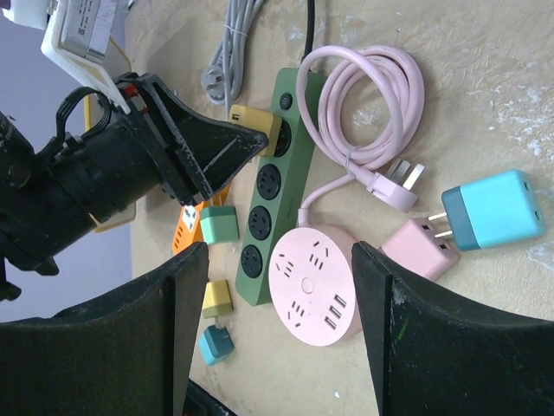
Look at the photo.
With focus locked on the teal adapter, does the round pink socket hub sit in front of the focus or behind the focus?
behind the focus

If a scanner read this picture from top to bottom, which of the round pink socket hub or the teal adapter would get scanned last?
the round pink socket hub

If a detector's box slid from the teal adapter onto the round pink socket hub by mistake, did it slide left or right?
left

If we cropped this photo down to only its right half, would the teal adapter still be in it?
yes

